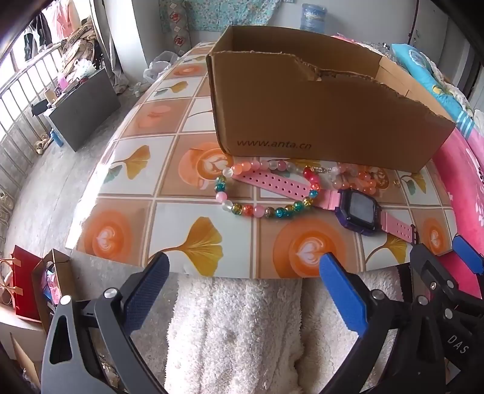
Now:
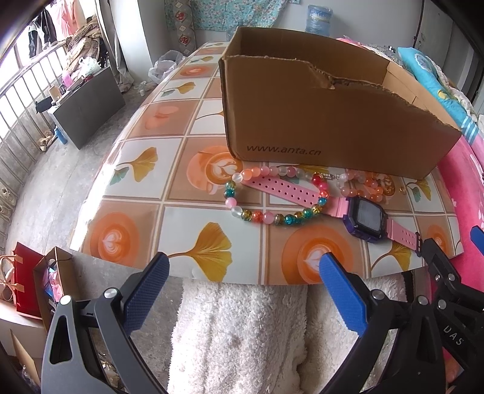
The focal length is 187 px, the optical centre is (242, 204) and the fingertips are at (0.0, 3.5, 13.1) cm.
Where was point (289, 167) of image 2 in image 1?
[279, 161]
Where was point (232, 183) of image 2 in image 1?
[222, 177]
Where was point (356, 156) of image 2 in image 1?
[350, 150]
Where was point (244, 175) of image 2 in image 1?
[234, 170]
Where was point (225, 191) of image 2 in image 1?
[216, 186]
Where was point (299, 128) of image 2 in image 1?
[288, 122]
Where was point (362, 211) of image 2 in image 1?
[355, 204]
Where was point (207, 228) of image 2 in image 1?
[198, 223]
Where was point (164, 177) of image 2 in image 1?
[156, 174]
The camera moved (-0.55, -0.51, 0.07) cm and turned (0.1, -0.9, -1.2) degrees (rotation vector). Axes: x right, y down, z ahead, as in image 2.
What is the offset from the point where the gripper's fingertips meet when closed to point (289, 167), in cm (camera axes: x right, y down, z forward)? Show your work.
In image 1: (279, 161)
Lens distortion: small
With the camera's turn undone = (279, 161) rotated by (-0.1, 0.9, 1.2) degrees = (283, 162)
Disparity in x = 283 - 289 = -6 px, too small to triangulate
Depth by eye ~ 18.4 cm
Right of the camera ~ 4.8 cm
Down from the camera ~ -3.8 cm
From the fingertips = (right, down, depth) - fingertips = (4.8, -3.8, 18.4) - (0.0, 3.5, 13.1) = (4.8, -7.3, 5.3) cm
Would closing now pinch that exact spot? no
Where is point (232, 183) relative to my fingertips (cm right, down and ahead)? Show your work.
In image 1: (222, 177)
Lens distortion: small
With the camera's turn undone = (222, 177) rotated by (-0.1, 0.9, 1.2) degrees = (226, 177)
Disparity in x = 226 - 232 = -6 px, too small to triangulate
Depth by eye ~ 17.4 cm
Right of the camera = (x - centre x) * depth / focal length = (232 - 242) * 17.4 / 187 = -0.9 cm
Down from the camera = (y - centre y) * depth / focal length = (183 - 204) * 17.4 / 187 = -2.0 cm
From the fingertips = (right, down, depth) - fingertips = (-0.9, -2.0, 17.4) - (0.0, 3.5, 13.1) = (-0.9, -5.5, 4.3) cm
Would closing now pinch that exact spot? no
